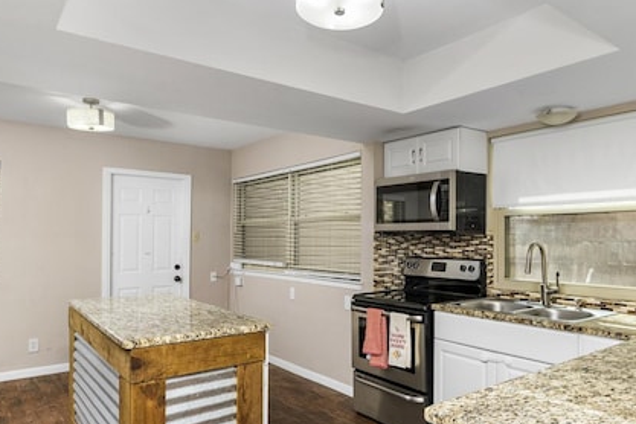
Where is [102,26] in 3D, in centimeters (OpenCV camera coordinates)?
(-87, -75, 206)

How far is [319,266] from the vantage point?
15.3ft

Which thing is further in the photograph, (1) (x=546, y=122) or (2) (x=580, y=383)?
(1) (x=546, y=122)

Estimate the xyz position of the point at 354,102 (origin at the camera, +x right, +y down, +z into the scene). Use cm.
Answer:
(22, -63, 283)

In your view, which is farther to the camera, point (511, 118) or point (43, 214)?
point (43, 214)

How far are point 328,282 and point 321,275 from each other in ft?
0.69

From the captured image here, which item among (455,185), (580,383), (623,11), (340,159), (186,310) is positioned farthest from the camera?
(340,159)

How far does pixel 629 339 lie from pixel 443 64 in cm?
172

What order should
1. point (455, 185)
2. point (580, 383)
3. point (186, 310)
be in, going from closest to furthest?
1. point (580, 383)
2. point (186, 310)
3. point (455, 185)

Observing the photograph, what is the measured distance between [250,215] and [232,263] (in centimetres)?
64

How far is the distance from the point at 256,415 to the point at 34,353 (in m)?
3.27

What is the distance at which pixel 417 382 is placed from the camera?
3070mm

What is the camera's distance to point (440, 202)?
3272 mm

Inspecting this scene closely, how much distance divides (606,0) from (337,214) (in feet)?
9.81

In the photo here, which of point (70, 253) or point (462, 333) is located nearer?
point (462, 333)

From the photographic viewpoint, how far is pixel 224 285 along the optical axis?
19.2 feet

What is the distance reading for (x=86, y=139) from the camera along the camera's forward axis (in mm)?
4944

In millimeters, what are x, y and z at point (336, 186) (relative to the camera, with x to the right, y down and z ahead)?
(180, -228, 4489)

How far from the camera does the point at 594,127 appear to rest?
285cm

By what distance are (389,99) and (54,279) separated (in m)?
3.69

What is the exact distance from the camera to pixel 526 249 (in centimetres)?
322

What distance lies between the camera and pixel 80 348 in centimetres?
290

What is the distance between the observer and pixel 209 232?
5756mm
